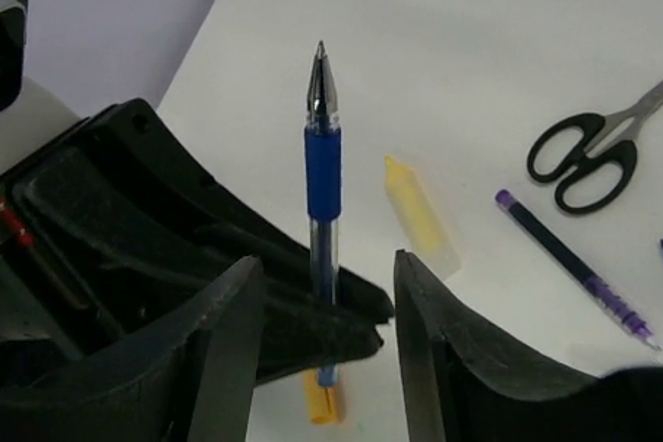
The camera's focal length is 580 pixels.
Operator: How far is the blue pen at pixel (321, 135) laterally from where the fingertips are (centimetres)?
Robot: 0.2 centimetres to the left
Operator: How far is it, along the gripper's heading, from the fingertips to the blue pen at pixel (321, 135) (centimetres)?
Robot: 3.1 centimetres
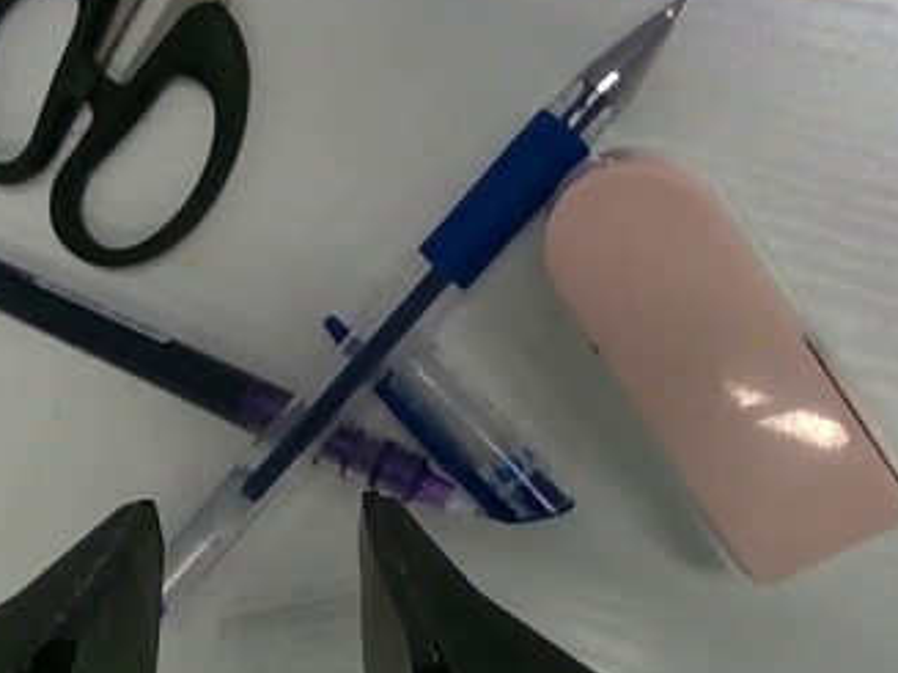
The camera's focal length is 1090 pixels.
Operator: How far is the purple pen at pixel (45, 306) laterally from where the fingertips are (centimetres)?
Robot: 4.2 centimetres to the left
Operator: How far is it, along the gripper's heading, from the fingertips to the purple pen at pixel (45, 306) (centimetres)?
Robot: 6.1 centimetres
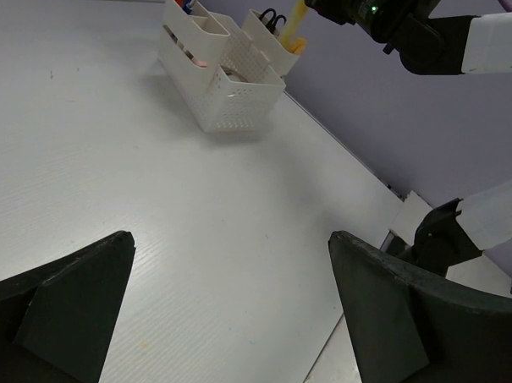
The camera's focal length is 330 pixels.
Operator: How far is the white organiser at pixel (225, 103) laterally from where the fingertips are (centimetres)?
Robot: 2.1 centimetres to the left
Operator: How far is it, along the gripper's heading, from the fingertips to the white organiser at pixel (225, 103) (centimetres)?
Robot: 35.1 centimetres
